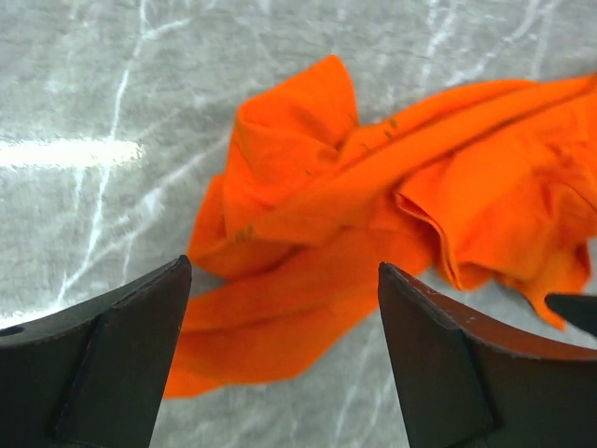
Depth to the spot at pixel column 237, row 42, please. 0.222 meters
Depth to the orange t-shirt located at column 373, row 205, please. 0.229 meters
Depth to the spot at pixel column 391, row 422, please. 0.287 meters
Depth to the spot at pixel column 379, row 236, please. 0.241 meters
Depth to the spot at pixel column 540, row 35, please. 0.309 meters
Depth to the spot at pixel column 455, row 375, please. 0.076 meters
